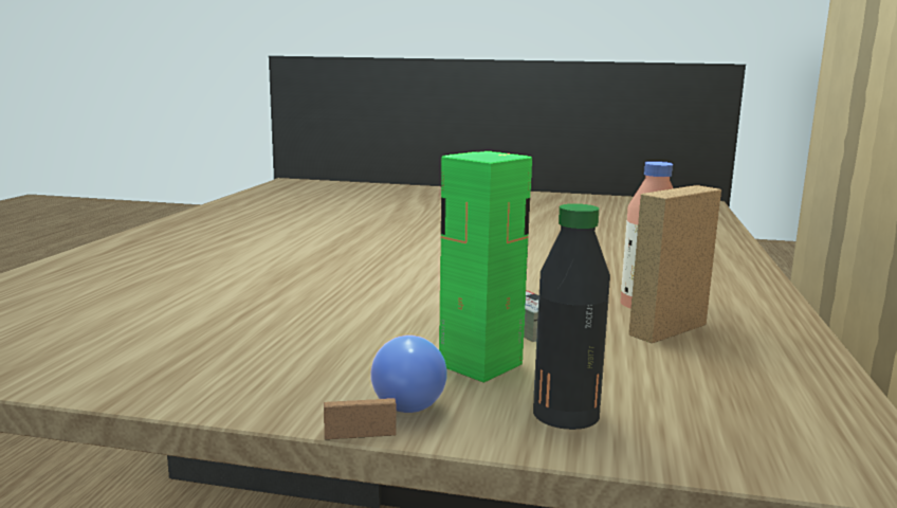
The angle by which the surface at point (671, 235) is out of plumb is 0 deg.
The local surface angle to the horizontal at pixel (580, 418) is 90 deg.
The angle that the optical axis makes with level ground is 15 deg.
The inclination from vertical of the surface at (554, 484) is 0 deg.
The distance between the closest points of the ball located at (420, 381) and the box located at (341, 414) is 0.8 cm.
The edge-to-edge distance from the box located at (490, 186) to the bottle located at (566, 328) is 5.8 cm.
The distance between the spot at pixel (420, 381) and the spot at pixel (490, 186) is 16.9 cm.
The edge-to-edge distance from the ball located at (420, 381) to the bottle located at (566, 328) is 7.1 cm.
